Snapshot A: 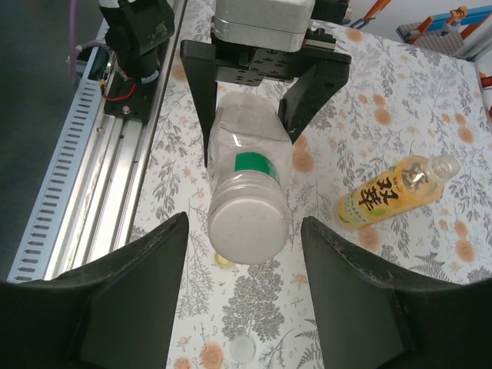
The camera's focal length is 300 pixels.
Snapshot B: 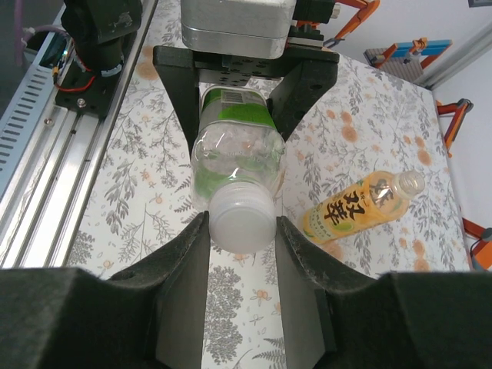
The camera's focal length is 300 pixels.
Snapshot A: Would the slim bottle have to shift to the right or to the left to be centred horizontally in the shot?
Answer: left
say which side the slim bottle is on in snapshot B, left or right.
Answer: right
